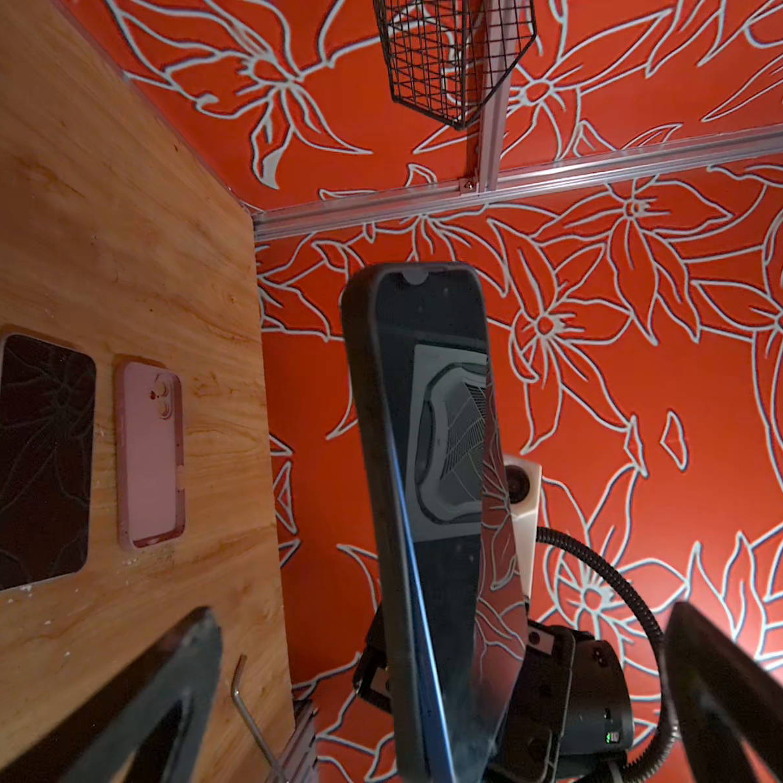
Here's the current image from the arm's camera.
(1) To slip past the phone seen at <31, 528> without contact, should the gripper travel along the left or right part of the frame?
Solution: Right.
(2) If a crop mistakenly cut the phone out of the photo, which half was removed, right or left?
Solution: Left.
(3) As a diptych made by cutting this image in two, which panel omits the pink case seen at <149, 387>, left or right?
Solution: Right.
